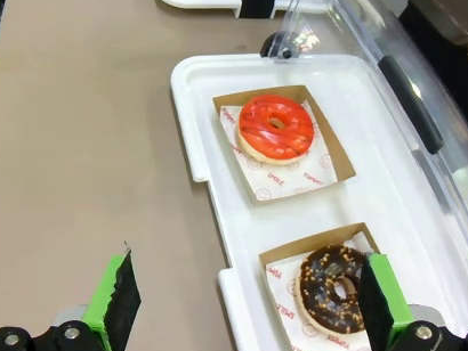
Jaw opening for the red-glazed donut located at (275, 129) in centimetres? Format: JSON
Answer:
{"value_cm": 8.7}
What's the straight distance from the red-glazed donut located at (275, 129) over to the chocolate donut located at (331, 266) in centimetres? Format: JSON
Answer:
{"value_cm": 16.7}
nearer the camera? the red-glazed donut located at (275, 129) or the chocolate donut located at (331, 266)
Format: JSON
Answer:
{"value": "chocolate donut"}
